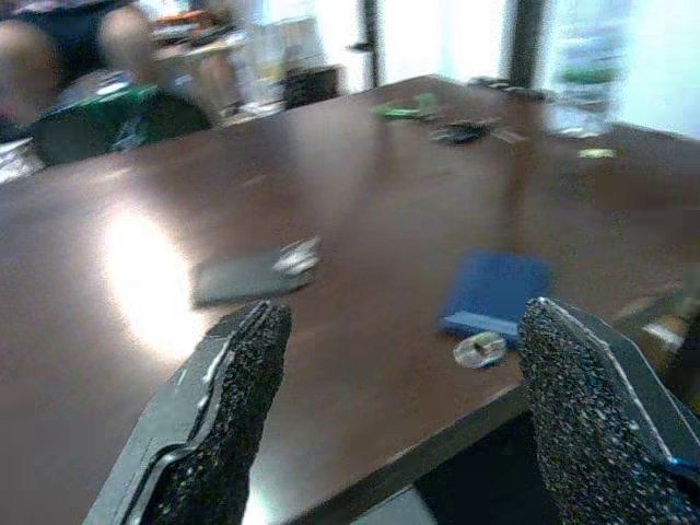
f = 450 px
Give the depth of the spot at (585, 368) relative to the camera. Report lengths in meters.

0.080

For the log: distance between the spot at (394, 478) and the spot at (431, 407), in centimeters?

4.8

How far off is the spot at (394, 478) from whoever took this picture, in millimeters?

250

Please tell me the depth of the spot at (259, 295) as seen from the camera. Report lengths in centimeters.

38.5

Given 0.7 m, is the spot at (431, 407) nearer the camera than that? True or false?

True.

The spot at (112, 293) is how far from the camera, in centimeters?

40.6

